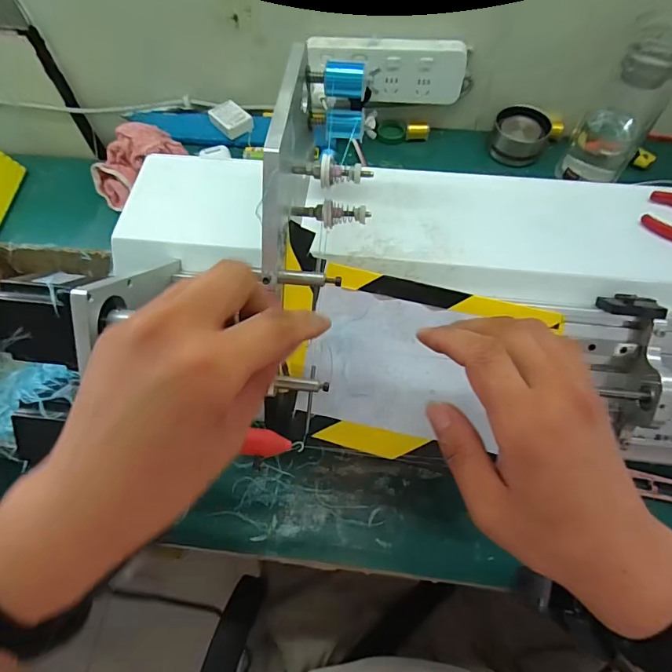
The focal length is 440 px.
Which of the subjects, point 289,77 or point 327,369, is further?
point 327,369

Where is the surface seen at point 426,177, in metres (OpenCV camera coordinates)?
(0.089, -0.156, 0.435)

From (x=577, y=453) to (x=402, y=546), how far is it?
223 millimetres

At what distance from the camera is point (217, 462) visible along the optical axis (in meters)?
0.228

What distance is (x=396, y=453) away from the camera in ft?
1.206

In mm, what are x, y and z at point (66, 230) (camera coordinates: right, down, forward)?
(-479, -188, 789)

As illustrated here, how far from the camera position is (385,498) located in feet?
1.378

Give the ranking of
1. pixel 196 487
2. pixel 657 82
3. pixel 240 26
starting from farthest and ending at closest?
pixel 240 26 → pixel 657 82 → pixel 196 487

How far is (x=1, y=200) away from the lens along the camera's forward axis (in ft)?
2.312

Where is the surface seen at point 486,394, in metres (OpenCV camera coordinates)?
(0.080, 0.031, 0.237)

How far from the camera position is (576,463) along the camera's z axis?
228mm

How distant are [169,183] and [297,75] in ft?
0.628

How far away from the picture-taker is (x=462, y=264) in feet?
1.269

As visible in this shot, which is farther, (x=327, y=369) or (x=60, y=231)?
(x=60, y=231)

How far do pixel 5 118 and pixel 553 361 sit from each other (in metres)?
0.917

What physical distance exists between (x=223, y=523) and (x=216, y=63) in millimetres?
599

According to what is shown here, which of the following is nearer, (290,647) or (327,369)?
(327,369)

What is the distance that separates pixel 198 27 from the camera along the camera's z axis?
0.589m

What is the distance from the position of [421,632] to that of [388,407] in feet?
1.024

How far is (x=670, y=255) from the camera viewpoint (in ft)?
1.299

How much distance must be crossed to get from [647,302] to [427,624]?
0.411 m

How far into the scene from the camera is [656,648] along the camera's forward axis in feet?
0.756

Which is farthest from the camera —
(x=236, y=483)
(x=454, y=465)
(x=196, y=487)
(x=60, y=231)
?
(x=60, y=231)
